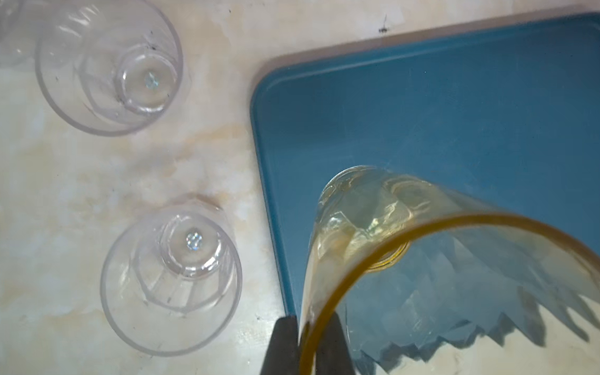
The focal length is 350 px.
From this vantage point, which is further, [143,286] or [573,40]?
[573,40]

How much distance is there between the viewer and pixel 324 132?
1.013ft

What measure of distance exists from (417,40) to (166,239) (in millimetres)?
278

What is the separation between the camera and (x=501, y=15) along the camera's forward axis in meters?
0.322

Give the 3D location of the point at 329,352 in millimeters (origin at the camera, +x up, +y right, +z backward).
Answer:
(-33, 6, -83)

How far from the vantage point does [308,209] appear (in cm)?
31.5

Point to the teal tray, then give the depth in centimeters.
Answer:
(473, 91), 32.3 centimeters

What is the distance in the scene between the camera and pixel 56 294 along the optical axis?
0.299 m

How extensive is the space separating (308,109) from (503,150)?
0.191m

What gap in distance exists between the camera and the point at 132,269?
305mm

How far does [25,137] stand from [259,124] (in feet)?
0.612

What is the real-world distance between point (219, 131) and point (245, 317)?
0.153 m

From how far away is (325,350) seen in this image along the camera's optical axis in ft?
0.274

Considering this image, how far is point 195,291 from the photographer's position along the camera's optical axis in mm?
315

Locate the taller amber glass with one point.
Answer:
(447,299)

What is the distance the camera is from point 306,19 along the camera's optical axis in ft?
0.977

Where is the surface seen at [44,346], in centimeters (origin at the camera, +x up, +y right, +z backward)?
(-11.7, -20.6, -30.3)

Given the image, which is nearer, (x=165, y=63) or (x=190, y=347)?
(x=165, y=63)
